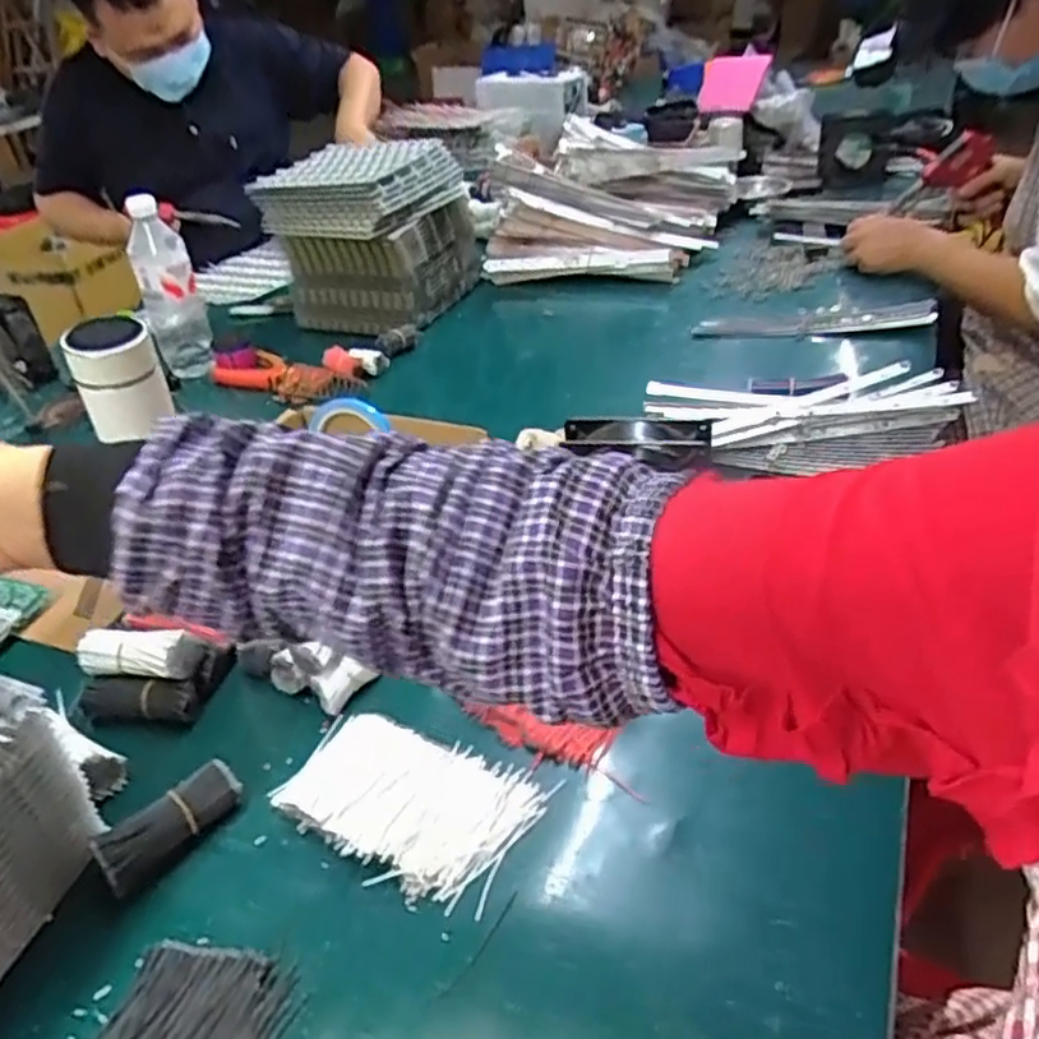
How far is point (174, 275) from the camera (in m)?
0.980
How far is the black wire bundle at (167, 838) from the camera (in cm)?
51.2
